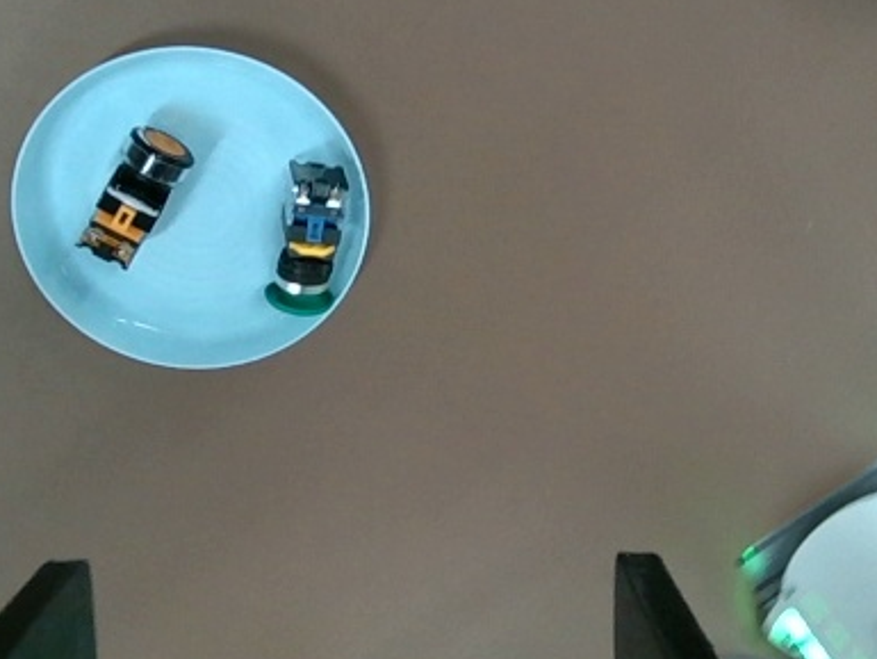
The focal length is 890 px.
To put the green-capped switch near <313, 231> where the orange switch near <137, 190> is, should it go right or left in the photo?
left
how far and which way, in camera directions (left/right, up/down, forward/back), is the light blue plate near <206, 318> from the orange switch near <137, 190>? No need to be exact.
right: 2 centimetres, down: 7 centimetres, forward: 7 centimetres
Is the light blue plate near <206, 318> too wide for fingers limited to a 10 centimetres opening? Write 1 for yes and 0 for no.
1
